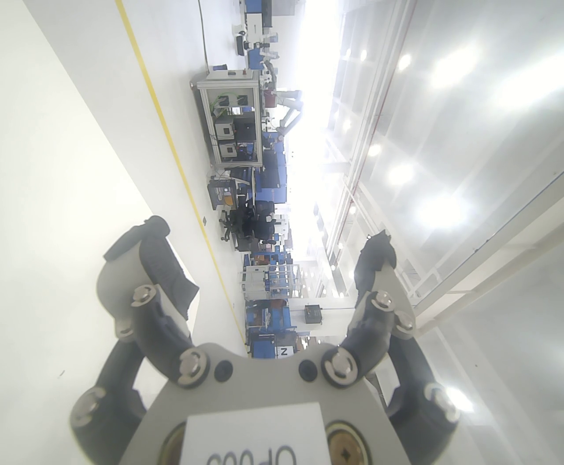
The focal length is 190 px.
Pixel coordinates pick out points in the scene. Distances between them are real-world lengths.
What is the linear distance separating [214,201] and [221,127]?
110.6 centimetres

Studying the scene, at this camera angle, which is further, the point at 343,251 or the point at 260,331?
the point at 343,251

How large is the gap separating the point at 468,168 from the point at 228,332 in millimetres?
5767

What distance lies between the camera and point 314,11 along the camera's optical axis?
5.355m

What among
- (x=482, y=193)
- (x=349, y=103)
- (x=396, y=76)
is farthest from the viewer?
(x=349, y=103)

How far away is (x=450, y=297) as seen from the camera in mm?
4594

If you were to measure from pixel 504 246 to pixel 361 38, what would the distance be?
6504 millimetres

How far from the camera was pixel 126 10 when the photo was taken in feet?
4.570

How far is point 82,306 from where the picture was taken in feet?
1.162

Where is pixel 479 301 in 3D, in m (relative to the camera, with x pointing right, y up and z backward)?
(4.460, -1.517, -4.212)

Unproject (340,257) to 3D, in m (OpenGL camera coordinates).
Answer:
(2.870, -1.089, -8.132)

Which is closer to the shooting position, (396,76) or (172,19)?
(172,19)

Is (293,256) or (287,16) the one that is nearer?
(287,16)

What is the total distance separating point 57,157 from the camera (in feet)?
1.042

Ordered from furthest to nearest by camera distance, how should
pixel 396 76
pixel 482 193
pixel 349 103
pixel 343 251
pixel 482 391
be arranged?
1. pixel 343 251
2. pixel 349 103
3. pixel 396 76
4. pixel 482 391
5. pixel 482 193

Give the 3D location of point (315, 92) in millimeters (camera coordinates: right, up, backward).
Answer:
(1522, 4785, -6790)

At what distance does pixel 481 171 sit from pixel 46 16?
5.634 m

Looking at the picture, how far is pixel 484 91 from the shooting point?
339.9 centimetres

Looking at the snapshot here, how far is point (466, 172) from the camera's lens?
3858 millimetres

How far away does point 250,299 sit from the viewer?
6123 millimetres

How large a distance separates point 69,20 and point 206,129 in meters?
2.039

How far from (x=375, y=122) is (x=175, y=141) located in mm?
6158

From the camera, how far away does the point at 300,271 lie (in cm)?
758.1
